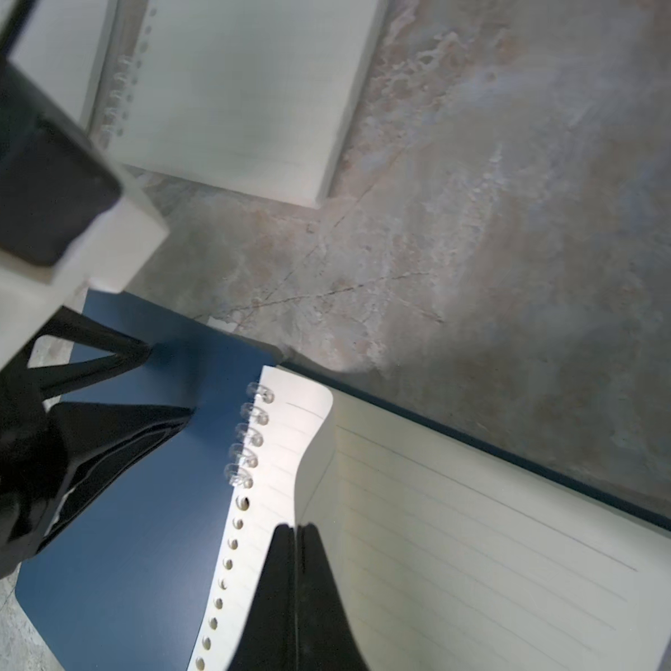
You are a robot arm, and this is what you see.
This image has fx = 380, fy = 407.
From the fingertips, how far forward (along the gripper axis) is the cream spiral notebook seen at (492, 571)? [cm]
2.2cm

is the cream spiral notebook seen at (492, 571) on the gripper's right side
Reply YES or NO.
YES

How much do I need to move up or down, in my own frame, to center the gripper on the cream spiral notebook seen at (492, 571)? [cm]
down 4.3cm

